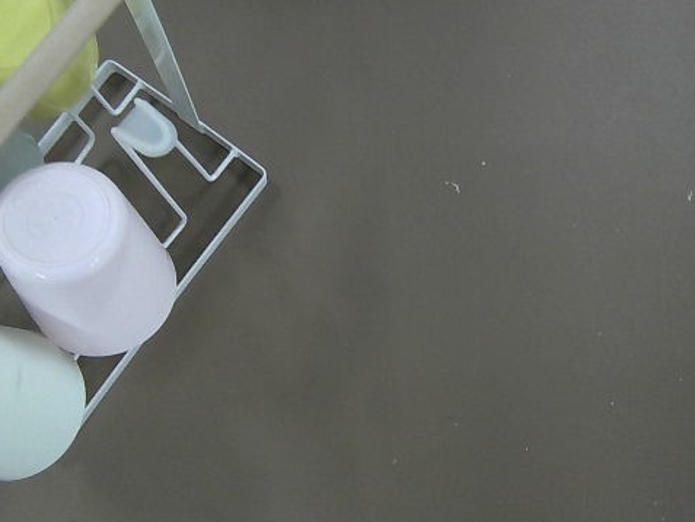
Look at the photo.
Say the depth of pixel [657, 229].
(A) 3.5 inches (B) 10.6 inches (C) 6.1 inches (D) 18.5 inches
D
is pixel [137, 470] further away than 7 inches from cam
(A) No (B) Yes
B
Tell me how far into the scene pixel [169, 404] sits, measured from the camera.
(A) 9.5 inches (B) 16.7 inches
B
